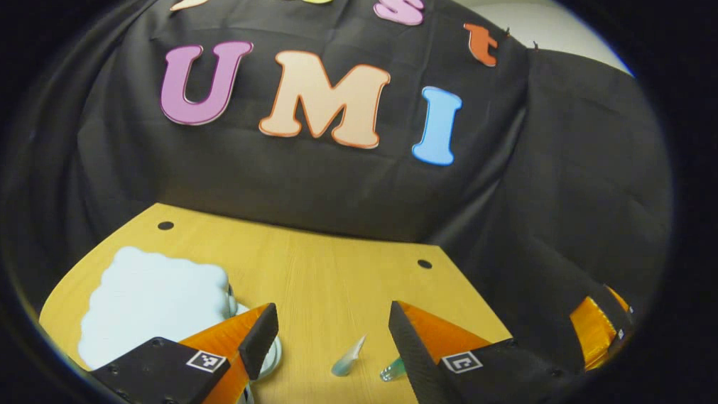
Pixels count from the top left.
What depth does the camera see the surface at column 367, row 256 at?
0.612 m
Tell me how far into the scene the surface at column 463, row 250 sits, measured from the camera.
0.783 m
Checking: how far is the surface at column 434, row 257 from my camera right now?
0.715 m
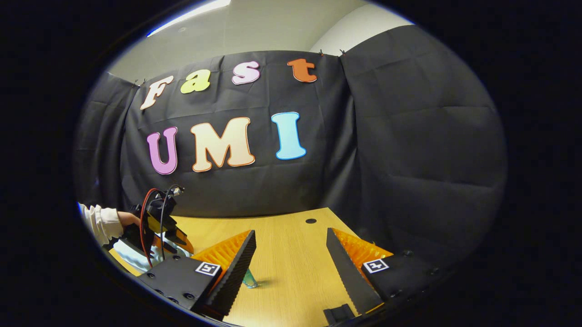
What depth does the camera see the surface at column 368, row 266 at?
0.062 m
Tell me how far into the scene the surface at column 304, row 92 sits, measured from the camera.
0.949 m
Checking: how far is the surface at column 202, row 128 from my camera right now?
0.785 m
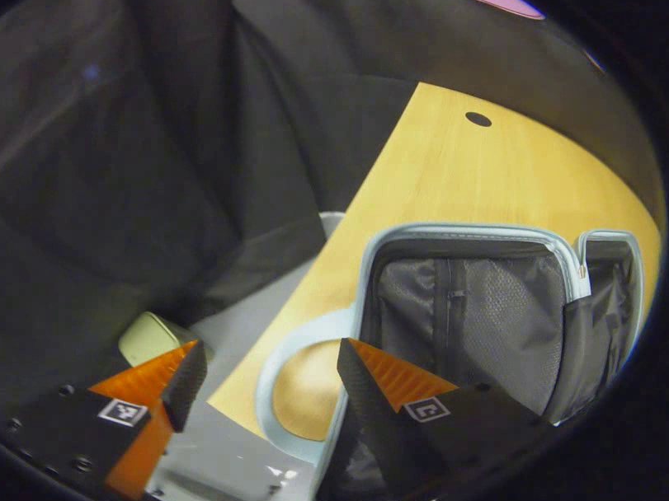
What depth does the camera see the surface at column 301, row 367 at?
0.213 m
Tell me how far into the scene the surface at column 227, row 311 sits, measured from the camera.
0.913 m
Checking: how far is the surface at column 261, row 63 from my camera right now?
0.474 m
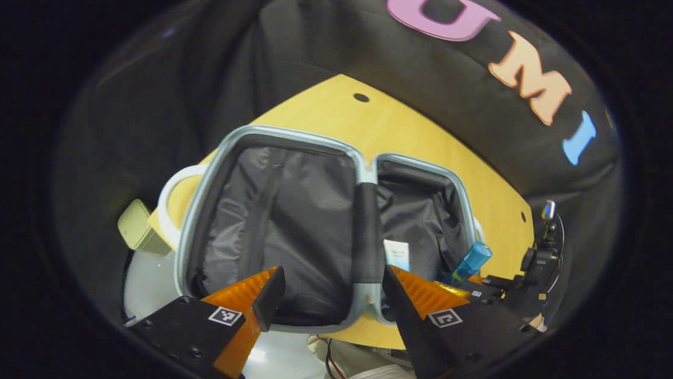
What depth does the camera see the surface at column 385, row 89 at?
0.587 m
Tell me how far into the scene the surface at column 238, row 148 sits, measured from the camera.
0.274 m
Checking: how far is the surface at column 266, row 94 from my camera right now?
0.744 m
